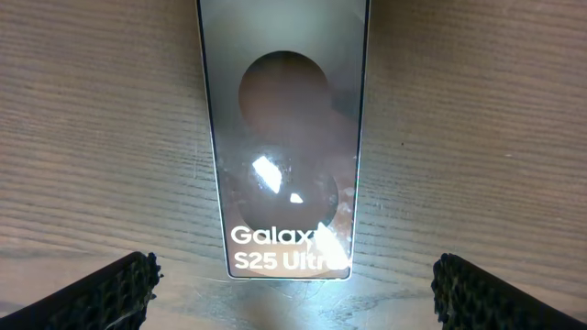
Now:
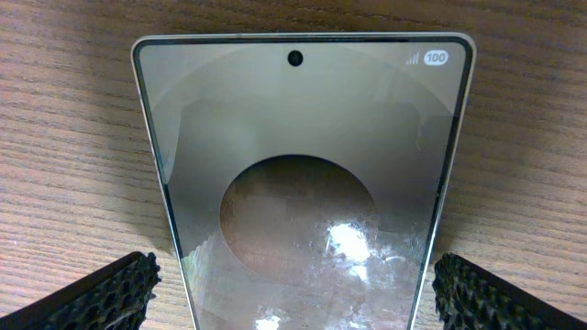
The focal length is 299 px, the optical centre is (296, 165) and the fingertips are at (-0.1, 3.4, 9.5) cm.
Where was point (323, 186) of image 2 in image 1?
[298, 76]
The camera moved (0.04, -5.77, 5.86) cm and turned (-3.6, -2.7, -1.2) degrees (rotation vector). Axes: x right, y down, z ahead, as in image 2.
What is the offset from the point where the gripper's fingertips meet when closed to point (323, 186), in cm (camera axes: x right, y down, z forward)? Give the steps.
Same point in image 1: (298, 76)
Lens distortion: small
Corrected for the turn = (298, 76) rotated by (3.6, 2.7, 1.2) degrees = (314, 55)
Disparity in y = 55 - 186 = -131 px
Pixels from centre = 55 - 165 = -110 px
Depth = (focal length · move down - pixels from centre · move ahead) / disparity = (299 · (-5.77) - (-110) · 5.86) / (-131) = (-1725.23 - (-644.6)) / (-131) = -1080.63 / (-131) = 8.2 cm
Right of the camera = (x - centre x) · depth / focal length = (323 - 296) · 8.2 / 299 = 0.7 cm
Down from the camera = (y - centre y) · depth / focal length = (186 - 165) · 8.2 / 299 = 0.6 cm
From the fingertips = (right, down, depth) - fingertips = (0.7, 0.6, 8.2) - (-0.1, 3.4, 9.5) = (0.8, -2.8, -1.3) cm
Between the fingers? no
